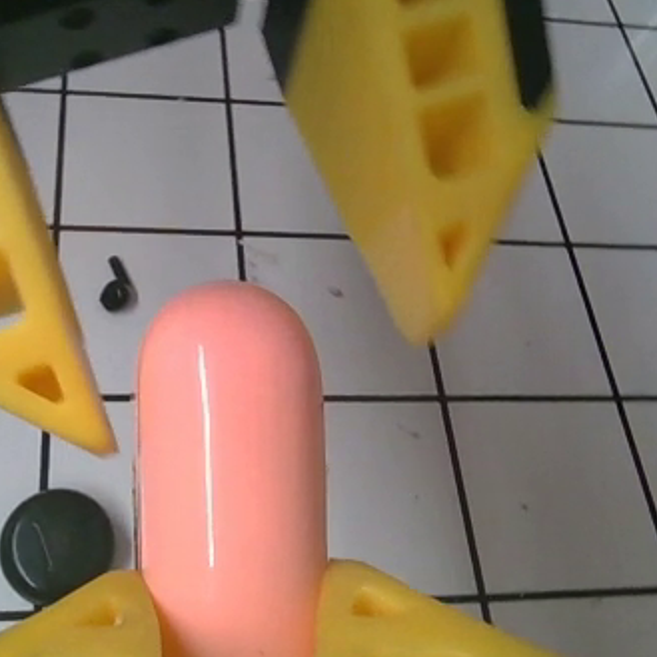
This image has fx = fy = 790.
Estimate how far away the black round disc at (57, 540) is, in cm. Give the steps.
Actual size ≈ 4.7 cm
Edge pixels: (4, 572), (104, 513)
Apparent size = √((104 − 4)² + (572 − 513)²) = 116 px
Distance from the camera = focal length × actual size ÷ apparent size = 790 × 4.7 ÷ 116 = 32.0 cm
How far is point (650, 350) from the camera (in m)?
0.441
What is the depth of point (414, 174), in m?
0.109
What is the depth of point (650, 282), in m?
0.465
